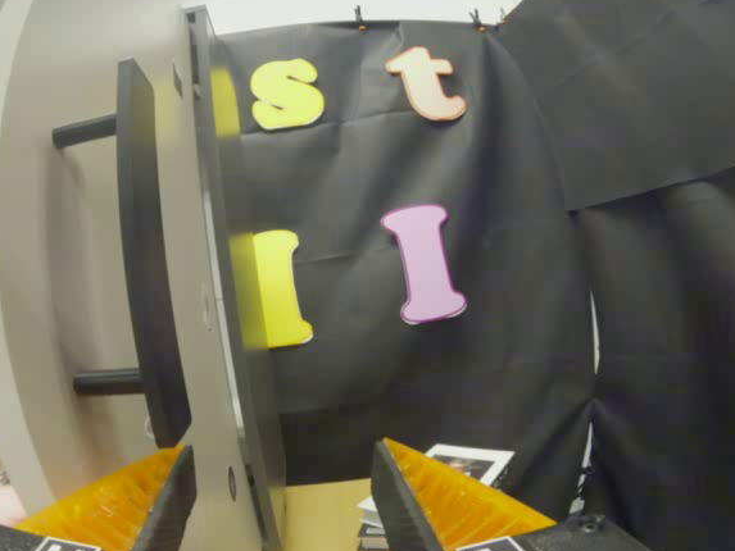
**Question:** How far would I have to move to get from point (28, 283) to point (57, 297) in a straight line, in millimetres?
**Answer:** It's about 15 millimetres.

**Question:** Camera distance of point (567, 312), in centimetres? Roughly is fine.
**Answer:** Somewhere near 86 centimetres.

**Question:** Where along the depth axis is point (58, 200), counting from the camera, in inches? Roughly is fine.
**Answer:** Roughly 4 inches from the viewpoint.

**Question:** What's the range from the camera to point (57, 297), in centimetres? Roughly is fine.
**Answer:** 9 centimetres from the camera.

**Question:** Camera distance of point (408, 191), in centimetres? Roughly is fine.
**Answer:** Point (408, 191) sits about 85 centimetres away.

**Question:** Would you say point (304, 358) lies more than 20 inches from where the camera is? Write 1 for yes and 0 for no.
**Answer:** 1

